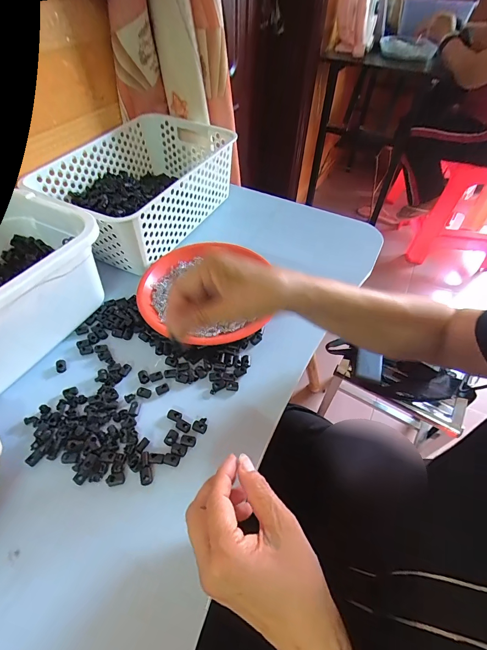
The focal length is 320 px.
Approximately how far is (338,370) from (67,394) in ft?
2.190

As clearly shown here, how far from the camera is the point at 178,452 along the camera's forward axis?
328 mm

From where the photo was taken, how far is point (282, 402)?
0.377 metres

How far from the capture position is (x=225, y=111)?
1.956 ft

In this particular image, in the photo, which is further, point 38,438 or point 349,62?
point 349,62

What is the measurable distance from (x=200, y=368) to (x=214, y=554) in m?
0.209

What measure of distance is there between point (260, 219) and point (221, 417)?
1.461 feet

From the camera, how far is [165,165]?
2.136 ft

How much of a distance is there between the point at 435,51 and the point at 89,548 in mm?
1640

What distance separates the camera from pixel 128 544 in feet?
0.918

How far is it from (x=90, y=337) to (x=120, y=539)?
236 mm

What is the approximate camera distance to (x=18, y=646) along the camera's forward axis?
23.4 centimetres

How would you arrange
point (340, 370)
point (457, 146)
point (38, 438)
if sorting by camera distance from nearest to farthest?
point (38, 438), point (340, 370), point (457, 146)

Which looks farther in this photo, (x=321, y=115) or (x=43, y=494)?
(x=321, y=115)

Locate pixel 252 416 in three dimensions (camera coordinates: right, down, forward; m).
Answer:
(0.010, 0.105, 0.367)

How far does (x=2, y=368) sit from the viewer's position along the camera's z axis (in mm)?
353

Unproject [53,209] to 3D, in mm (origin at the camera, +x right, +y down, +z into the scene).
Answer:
(-239, -145, 402)

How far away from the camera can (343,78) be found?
1357mm

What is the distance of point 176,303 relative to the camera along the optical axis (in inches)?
11.45

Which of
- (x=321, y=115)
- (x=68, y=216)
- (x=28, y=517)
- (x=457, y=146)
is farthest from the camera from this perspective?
(x=321, y=115)

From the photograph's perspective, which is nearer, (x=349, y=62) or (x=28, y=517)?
(x=28, y=517)

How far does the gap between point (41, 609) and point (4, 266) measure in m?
0.400

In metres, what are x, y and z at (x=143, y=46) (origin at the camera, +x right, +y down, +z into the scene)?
(-0.157, -0.439, 0.506)
